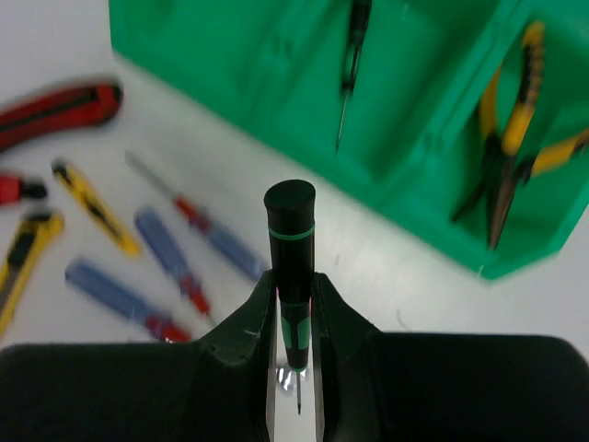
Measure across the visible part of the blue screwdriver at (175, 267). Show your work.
True size ~ 2.0 cm
Opposite edges: (167, 274), (186, 261)
Size in pixels = sqrt((186 - 167)**2 + (274 - 261)**2) = 23 px
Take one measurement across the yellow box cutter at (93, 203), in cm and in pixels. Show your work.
True size ~ 10.8 cm
Opposite edges: (54, 160), (139, 254)
Size in pixels = sqrt((139 - 54)**2 + (254 - 160)**2) = 127 px
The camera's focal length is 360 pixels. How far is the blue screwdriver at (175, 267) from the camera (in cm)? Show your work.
Distance = focal length * true size / size in pixels = 360 * 2.0 / 23 = 31.3 cm
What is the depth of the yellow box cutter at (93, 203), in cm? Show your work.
Distance = focal length * true size / size in pixels = 360 * 10.8 / 127 = 30.6 cm
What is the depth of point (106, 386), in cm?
3.2
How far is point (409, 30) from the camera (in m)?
0.317
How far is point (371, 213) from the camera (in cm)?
32.6
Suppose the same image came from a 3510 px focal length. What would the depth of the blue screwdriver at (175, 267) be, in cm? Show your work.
Distance = focal length * true size / size in pixels = 3510 * 2.0 / 23 = 305.2 cm
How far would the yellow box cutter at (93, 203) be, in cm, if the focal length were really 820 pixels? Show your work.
Distance = focal length * true size / size in pixels = 820 * 10.8 / 127 = 69.7 cm
